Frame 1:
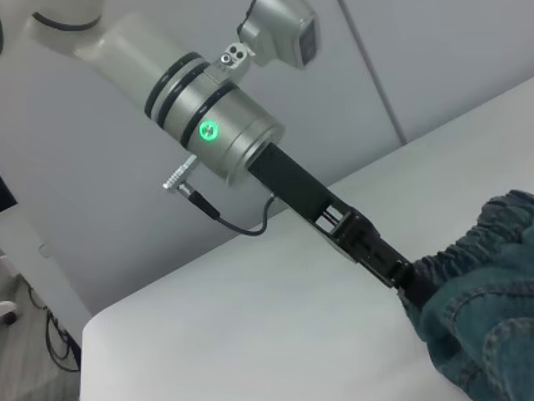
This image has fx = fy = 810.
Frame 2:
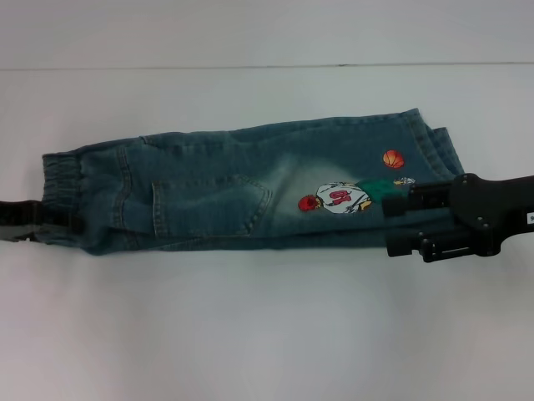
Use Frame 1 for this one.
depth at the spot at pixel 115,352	30 inches
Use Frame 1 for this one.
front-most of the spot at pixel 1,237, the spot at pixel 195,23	the spot at pixel 195,23
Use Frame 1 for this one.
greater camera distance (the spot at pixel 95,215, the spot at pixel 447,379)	the spot at pixel 95,215
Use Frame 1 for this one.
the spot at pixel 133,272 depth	35 inches
